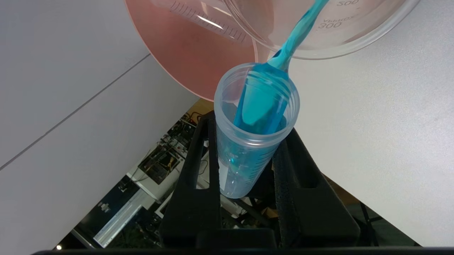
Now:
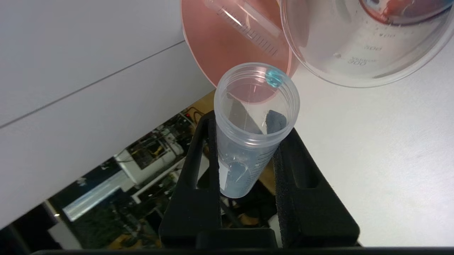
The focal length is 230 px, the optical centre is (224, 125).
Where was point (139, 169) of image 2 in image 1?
[157, 184]
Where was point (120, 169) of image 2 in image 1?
[138, 188]
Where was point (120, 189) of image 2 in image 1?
[142, 207]
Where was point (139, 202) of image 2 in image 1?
[162, 216]
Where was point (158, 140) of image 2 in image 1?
[168, 151]
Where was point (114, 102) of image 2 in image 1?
[99, 129]
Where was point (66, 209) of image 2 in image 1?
[96, 237]
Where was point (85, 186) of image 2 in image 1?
[110, 211]
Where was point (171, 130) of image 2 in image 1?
[179, 139]
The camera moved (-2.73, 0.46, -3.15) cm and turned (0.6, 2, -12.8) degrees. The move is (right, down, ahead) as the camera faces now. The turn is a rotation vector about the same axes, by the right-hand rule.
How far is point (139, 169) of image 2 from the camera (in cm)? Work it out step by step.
Same point in image 1: (157, 184)
Lens distortion: small
Corrected for the turn = (157, 184) rotated by (-0.6, -2, 12.8) degrees = (136, 170)
Parallax in x = 136 - 139 = -3 px, too small to triangulate
Estimated depth ≈ 270.5 cm
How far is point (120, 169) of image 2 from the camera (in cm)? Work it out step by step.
Same point in image 1: (138, 188)
Lens distortion: small
Corrected for the turn = (138, 188) rotated by (-0.6, -2, 12.8) degrees = (116, 170)
Parallax in x = 116 - 120 = -4 px, too small to triangulate
Estimated depth ≈ 292.2 cm
